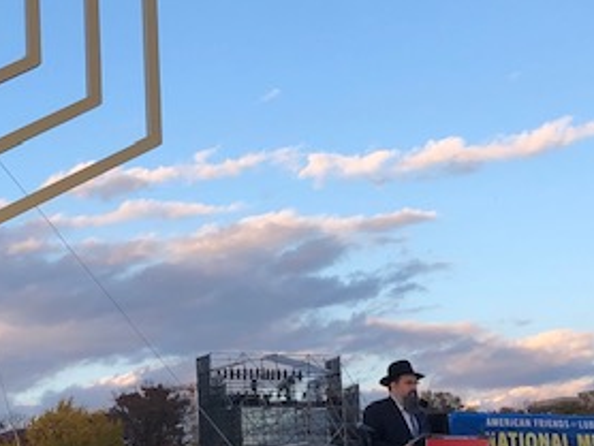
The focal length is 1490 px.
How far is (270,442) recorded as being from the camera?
42574mm

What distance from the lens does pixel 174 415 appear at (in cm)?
5207

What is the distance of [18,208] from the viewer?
462 inches

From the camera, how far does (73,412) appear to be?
1966 inches

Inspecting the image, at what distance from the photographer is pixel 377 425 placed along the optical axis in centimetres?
813

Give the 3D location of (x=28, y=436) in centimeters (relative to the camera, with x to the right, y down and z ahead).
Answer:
(-902, 721, 4957)

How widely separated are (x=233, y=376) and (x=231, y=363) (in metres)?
1.17

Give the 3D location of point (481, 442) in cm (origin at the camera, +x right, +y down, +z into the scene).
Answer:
(97, 116, 795)

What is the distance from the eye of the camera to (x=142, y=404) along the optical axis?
52.5 metres

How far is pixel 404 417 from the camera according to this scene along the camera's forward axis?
813 centimetres

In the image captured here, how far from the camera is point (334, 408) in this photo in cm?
4221

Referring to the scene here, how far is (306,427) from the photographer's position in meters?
42.5

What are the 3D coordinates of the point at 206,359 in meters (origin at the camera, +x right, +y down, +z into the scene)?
(-2.69, 4.05, 43.98)
